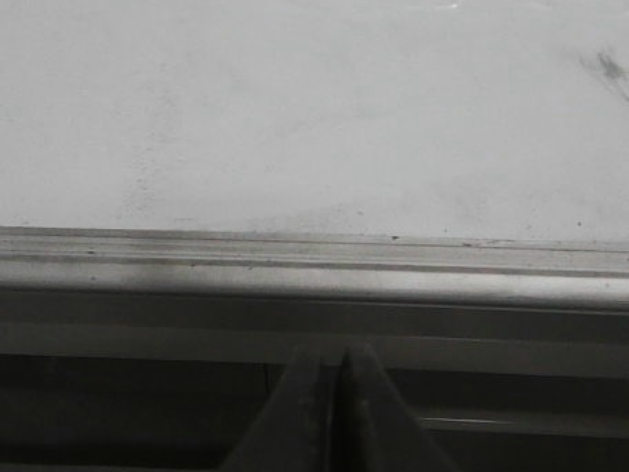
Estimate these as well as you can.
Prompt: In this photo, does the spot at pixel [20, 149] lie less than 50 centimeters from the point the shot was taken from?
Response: yes

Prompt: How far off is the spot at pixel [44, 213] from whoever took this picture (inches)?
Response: 9.1 inches

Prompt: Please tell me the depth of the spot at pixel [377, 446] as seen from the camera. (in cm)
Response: 8.3 centimeters

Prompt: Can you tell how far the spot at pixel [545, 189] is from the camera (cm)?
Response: 21.6 centimeters

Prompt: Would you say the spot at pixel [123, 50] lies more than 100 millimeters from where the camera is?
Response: yes

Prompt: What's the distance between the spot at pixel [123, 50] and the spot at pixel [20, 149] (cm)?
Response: 4.8 centimeters

